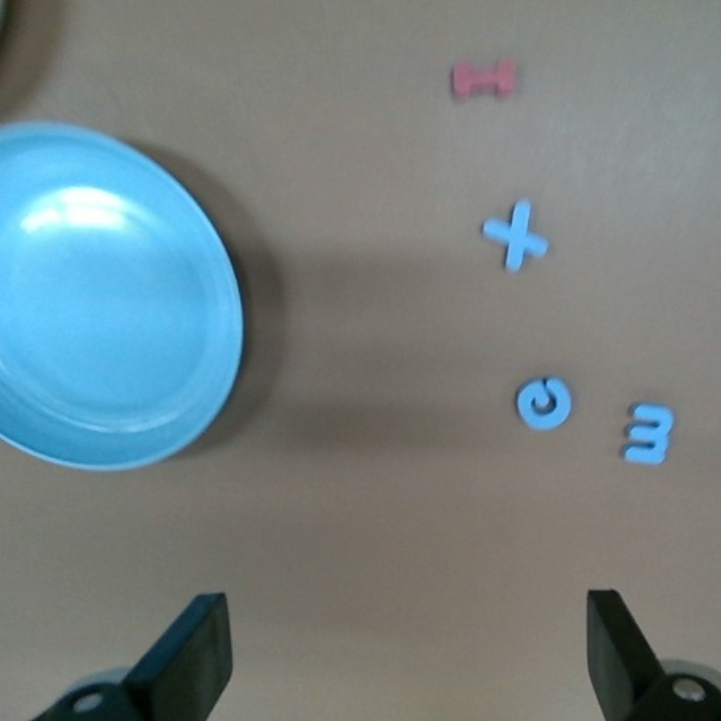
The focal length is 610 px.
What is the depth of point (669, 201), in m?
0.338
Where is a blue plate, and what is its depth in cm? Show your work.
Pixel: (95, 321)
Endpoints: (92, 132), (92, 468)
Size in the image = 468 − 132 = 336 px
Physical size ≈ 19.5 cm
Depth = focal length × physical size / size in the image = 610 × 19.5 / 336 = 35.4 cm
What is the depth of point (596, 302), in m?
0.355
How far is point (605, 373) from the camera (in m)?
0.366
